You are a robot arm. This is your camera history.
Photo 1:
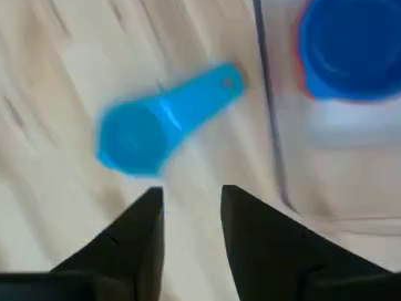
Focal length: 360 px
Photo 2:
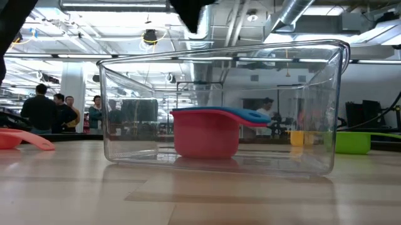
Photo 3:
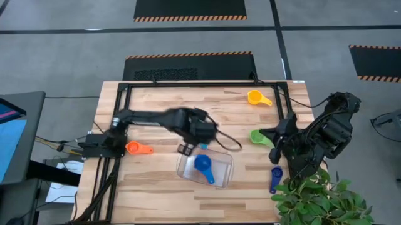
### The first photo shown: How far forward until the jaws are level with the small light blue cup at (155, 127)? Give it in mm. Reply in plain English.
Projected onto the approach axis, the distance from the fingertips to the small light blue cup at (155, 127) comes to 199 millimetres.

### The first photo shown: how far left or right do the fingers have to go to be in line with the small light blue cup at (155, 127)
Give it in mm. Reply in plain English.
The side offset from the fingertips to the small light blue cup at (155, 127) works out to 13 millimetres left.

